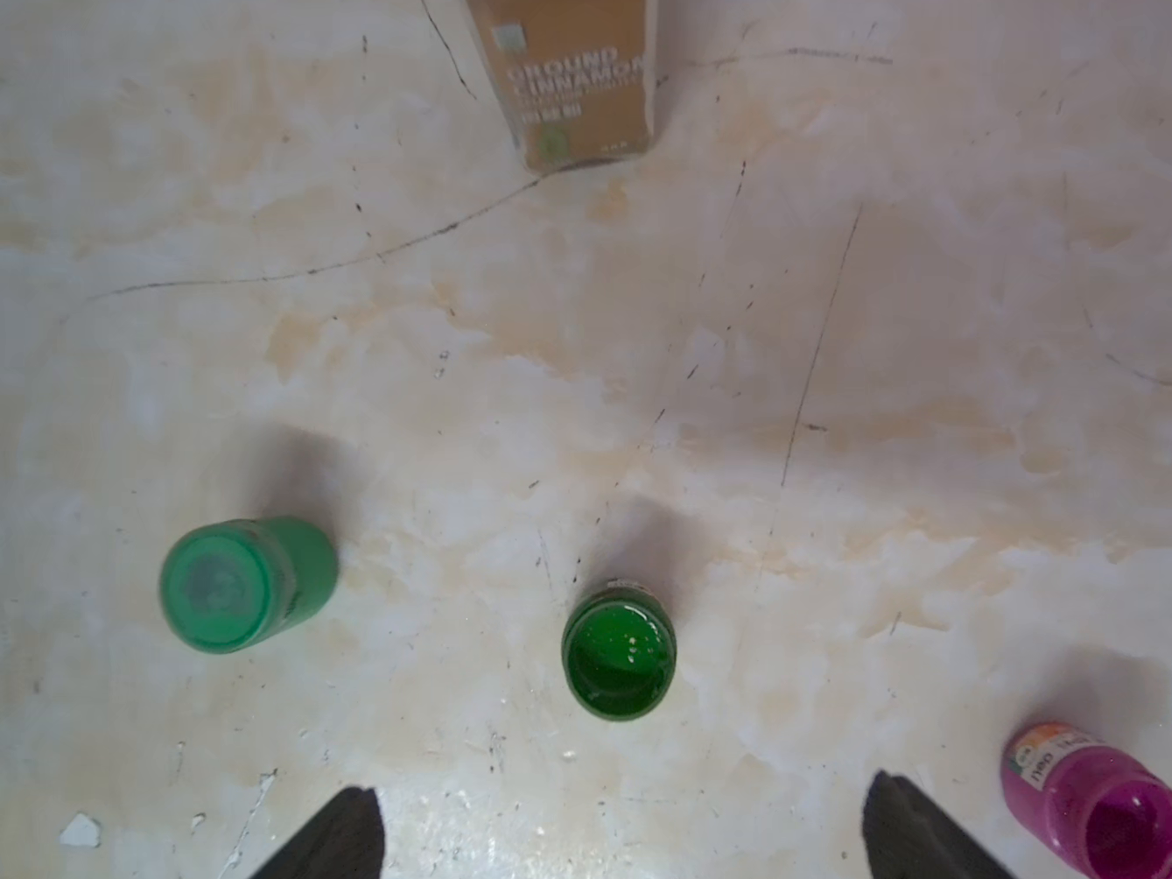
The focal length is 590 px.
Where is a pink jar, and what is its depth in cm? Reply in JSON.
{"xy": [1087, 800], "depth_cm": 15.5}
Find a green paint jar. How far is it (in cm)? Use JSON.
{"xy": [252, 571], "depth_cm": 15.8}
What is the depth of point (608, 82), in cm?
14.7
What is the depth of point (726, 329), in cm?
18.7
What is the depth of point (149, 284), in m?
0.194
